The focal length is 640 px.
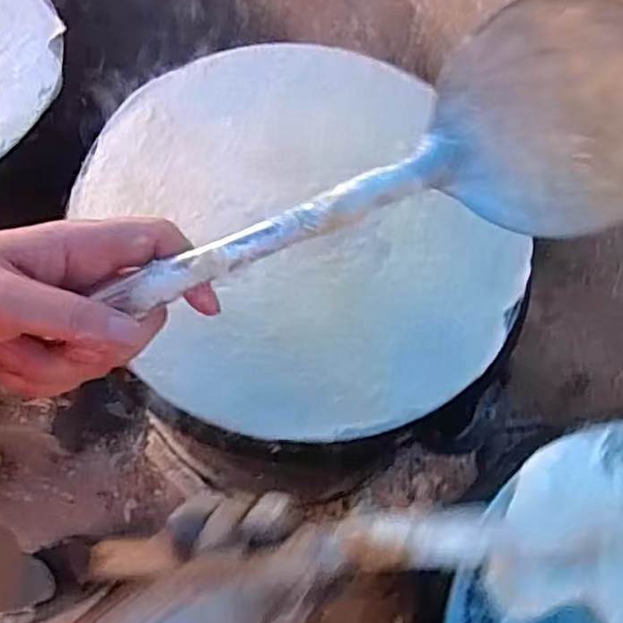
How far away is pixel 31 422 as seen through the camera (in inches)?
41.91

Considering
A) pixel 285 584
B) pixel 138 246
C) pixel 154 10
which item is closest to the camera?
pixel 138 246

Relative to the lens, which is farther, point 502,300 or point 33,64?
point 33,64

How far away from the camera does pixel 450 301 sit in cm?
51.4

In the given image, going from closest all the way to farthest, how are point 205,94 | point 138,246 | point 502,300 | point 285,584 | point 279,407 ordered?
1. point 138,246
2. point 285,584
3. point 279,407
4. point 502,300
5. point 205,94

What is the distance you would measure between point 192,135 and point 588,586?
1.472 feet

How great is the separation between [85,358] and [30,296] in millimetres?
37

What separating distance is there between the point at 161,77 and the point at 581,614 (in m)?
0.53

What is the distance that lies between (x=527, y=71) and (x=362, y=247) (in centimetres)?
25.7

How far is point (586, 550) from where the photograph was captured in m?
0.43

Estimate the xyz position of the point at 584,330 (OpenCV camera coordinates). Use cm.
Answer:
(39.6, 2.8, 95.9)

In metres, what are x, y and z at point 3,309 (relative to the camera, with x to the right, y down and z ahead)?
(-0.119, -0.001, 0.238)

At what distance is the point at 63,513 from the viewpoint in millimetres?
1199

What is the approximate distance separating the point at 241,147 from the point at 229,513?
311 mm

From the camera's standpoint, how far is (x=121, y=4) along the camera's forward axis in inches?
45.05

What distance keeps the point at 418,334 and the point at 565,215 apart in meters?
0.24

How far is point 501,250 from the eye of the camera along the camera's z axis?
1.728 ft

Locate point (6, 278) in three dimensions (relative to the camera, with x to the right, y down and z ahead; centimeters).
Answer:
(-12.0, -1.3, 24.4)

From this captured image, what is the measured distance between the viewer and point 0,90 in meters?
0.56

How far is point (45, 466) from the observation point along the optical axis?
4.014ft

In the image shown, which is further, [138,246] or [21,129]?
[21,129]

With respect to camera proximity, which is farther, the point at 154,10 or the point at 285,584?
the point at 154,10

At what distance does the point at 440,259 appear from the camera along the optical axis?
524mm
